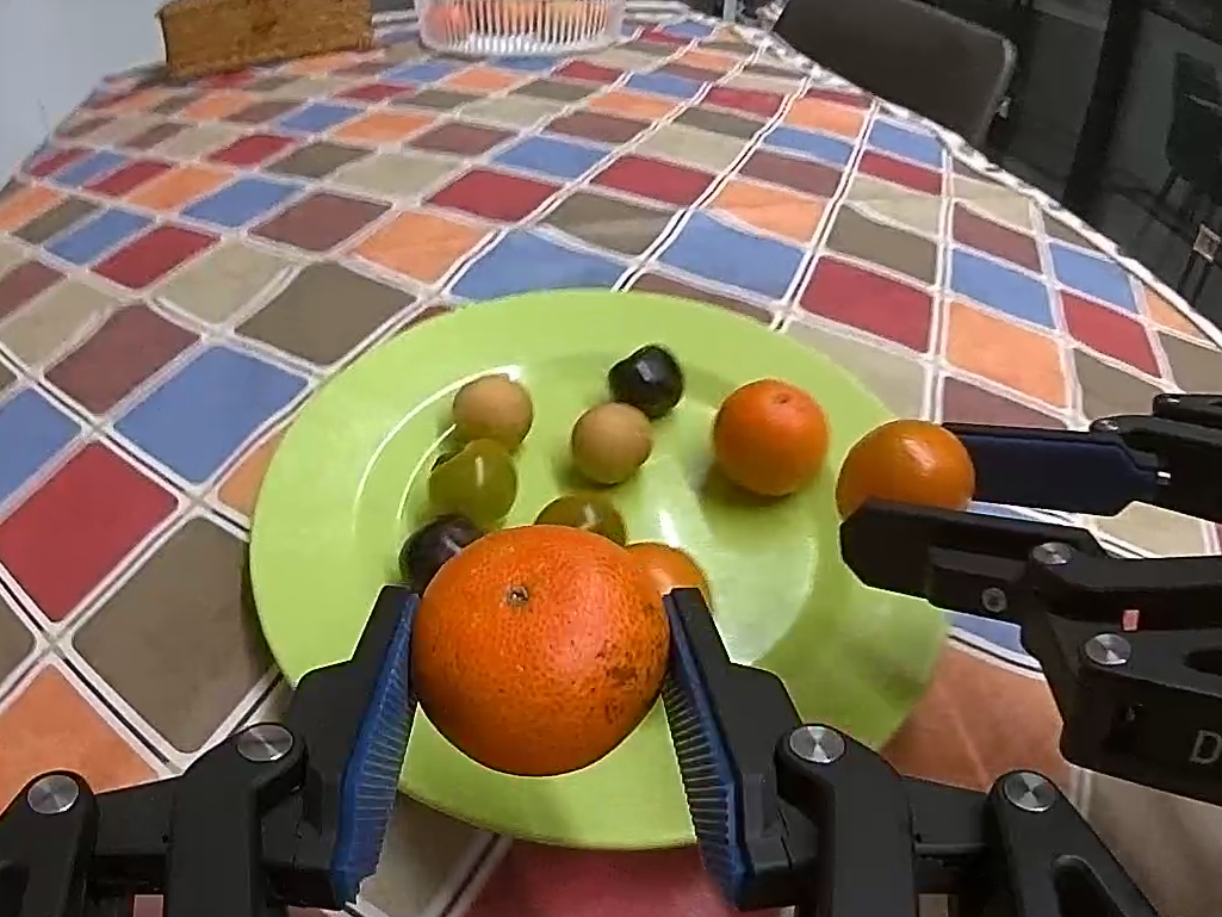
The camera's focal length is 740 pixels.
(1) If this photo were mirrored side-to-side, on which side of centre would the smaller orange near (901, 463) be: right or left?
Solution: left
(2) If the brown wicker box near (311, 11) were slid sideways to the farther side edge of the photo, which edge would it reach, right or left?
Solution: right
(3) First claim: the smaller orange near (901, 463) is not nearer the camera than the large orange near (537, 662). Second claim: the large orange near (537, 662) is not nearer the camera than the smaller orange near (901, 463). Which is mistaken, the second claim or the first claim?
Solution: the second claim
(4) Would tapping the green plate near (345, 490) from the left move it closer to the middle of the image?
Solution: yes
